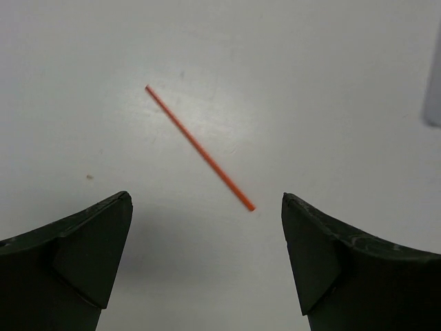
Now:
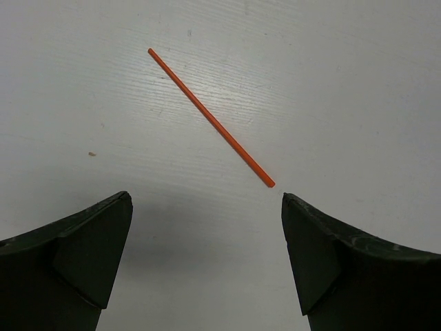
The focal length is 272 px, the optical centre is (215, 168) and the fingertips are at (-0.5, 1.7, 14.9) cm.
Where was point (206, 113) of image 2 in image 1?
[194, 143]
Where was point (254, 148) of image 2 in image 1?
[237, 176]
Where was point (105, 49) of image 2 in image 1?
[107, 85]
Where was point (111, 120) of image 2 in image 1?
[109, 147]
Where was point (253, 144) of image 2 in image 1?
[236, 172]
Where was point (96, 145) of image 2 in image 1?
[94, 169]
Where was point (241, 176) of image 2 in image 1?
[225, 200]
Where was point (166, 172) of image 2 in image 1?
[157, 195]
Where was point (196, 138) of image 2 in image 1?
[185, 165]
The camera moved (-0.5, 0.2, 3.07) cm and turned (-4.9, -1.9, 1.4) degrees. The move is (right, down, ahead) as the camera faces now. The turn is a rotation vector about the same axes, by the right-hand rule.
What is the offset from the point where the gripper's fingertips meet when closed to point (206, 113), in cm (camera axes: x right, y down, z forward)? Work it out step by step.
In image 1: (194, 143)
Lens distortion: small
Corrected for the turn = (194, 143) rotated by (4.9, 1.9, -1.4) degrees = (202, 120)
Disparity in y = 120 − 113 = 7 px, too small to triangulate
Depth ≈ 27.5 cm
Right of the camera = (x − centre x) × depth ÷ focal length = (206 − 215) × 27.5 ÷ 272 = -0.9 cm
Down from the camera = (y − centre y) × depth ÷ focal length = (113 − 168) × 27.5 ÷ 272 = -5.6 cm
From the fingertips = (right, down, depth) − fingertips = (-0.9, -5.6, 27.5) − (-0.5, 1.7, 14.9) = (-0.4, -7.3, 12.6) cm
Would the fingertips close on that exact spot? no
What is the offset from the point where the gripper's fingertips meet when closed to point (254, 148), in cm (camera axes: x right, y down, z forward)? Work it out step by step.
In image 1: (237, 176)
Lens distortion: small
Corrected for the turn = (237, 176) rotated by (4.9, 1.9, -1.4) degrees = (246, 152)
Disparity in x = 246 − 254 = -8 px, too small to triangulate
Depth ≈ 29.0 cm
Right of the camera = (x − centre x) × depth ÷ focal length = (254 − 215) × 29.0 ÷ 272 = 4.2 cm
Down from the camera = (y − centre y) × depth ÷ focal length = (148 − 168) × 29.0 ÷ 272 = -2.1 cm
From the fingertips = (right, down, depth) − fingertips = (4.2, -2.1, 29.0) − (-0.5, 1.7, 14.9) = (4.7, -3.8, 14.1) cm
Would the fingertips close on that exact spot? no
